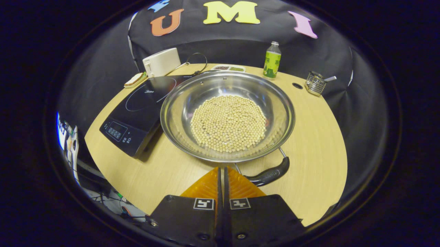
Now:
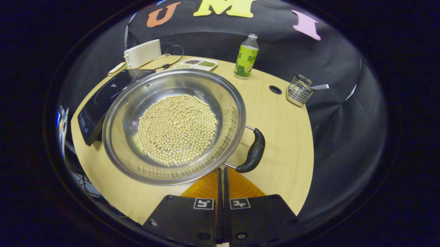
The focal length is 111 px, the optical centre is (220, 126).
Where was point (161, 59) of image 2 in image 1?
[184, 68]
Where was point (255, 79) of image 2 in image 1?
[280, 79]
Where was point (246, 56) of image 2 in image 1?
[274, 60]
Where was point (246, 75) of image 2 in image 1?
[274, 76]
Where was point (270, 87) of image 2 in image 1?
[293, 84]
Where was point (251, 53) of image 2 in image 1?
[277, 58]
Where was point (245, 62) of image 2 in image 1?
[273, 66]
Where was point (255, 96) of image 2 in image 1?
[288, 92]
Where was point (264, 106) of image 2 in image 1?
[298, 99]
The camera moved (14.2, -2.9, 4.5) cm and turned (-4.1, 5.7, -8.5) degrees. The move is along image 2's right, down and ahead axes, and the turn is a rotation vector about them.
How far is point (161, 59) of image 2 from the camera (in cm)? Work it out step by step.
Same point in image 1: (184, 68)
Lens distortion: too large to triangulate
Depth: about 46.9 cm
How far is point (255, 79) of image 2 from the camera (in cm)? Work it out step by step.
Same point in image 1: (280, 79)
Lens distortion: too large to triangulate
Depth: about 40.4 cm
